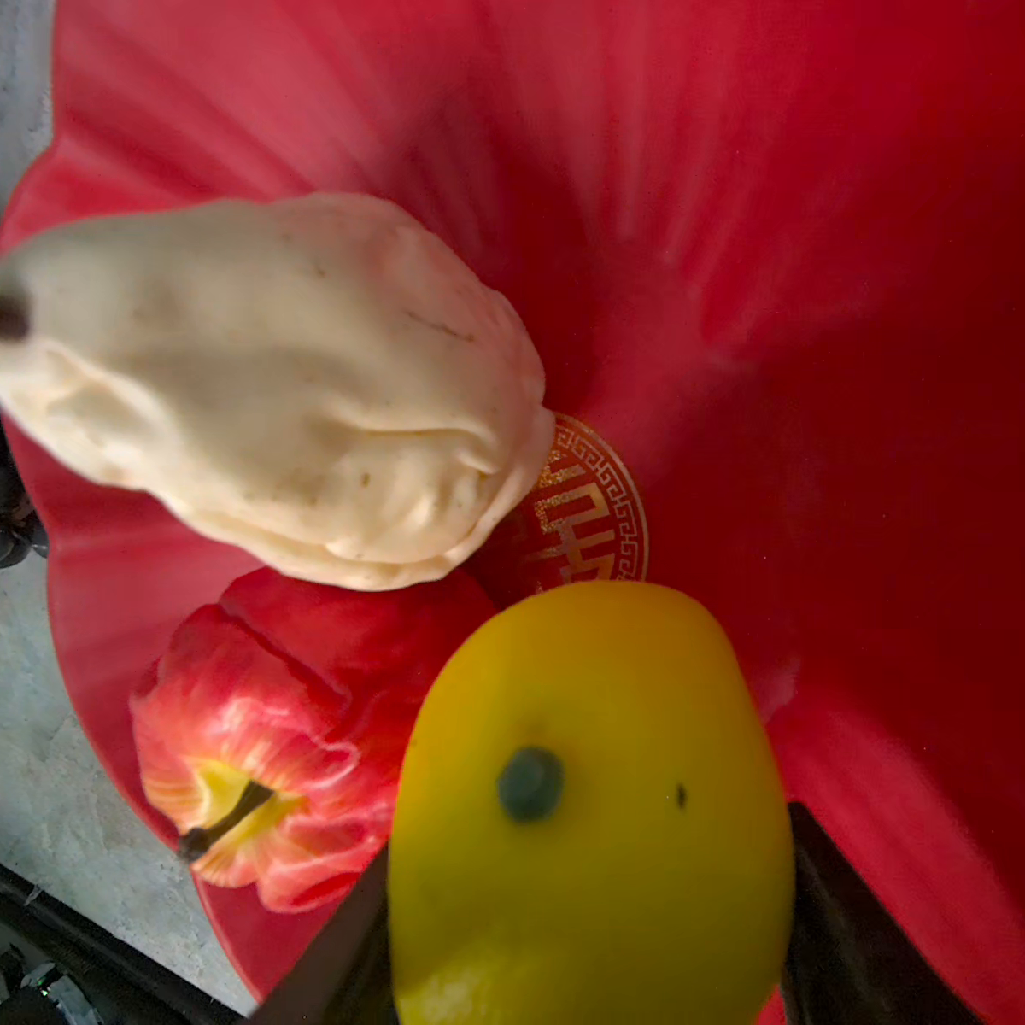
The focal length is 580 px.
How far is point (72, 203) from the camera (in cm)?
12.9
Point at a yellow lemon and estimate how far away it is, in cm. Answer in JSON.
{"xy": [590, 848], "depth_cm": 6.3}
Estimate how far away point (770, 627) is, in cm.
12.4
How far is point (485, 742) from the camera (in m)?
0.07
